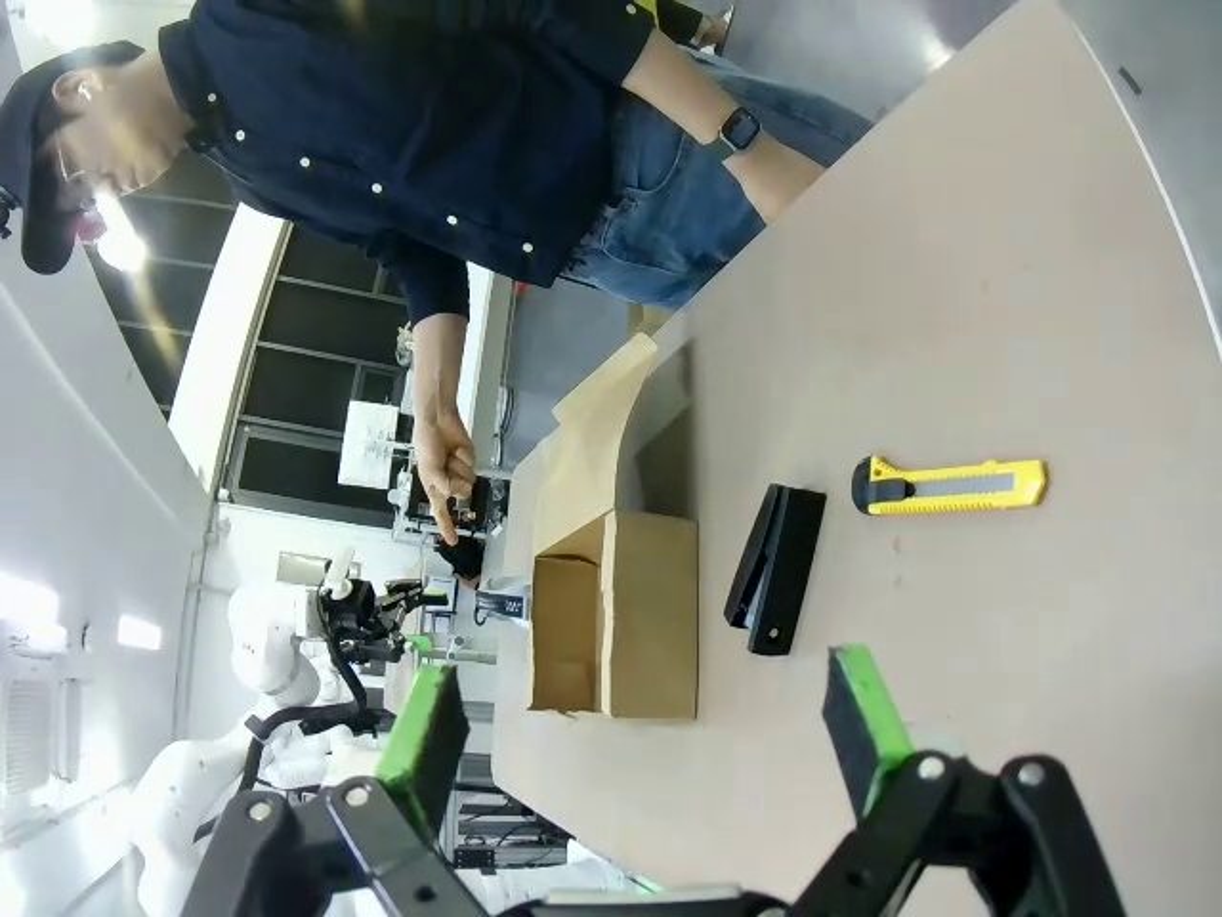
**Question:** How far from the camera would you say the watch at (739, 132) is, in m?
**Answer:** Approx. 0.642 meters

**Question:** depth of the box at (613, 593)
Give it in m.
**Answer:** Approx. 0.581 meters

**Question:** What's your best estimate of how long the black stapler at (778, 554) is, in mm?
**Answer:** Approx. 120 millimeters

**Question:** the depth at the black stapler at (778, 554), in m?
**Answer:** Approx. 0.464 meters

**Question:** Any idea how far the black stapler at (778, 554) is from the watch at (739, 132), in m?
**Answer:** Approx. 0.444 meters

